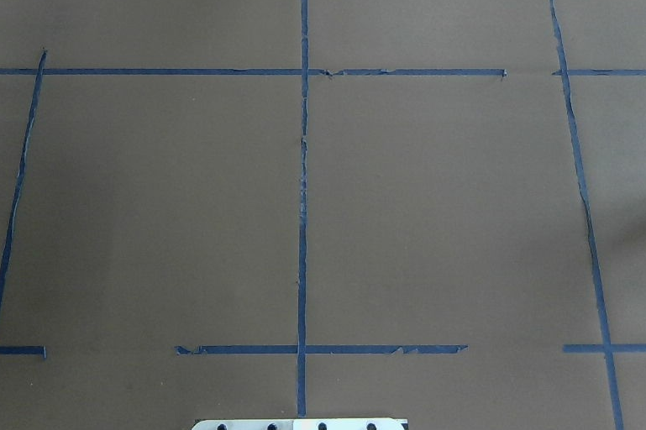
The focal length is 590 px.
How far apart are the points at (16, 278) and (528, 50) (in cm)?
81.2
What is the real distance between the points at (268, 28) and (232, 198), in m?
0.28
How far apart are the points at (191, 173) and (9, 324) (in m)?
0.30
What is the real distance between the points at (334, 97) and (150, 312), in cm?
39.6
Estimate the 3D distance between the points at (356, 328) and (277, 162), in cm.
25.4
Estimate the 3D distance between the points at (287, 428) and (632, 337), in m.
0.46
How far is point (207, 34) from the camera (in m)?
0.93
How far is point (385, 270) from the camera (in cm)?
79.3
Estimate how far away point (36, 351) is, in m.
0.76
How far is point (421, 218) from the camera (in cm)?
81.9
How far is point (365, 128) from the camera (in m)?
0.87
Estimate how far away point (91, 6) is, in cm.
93.6
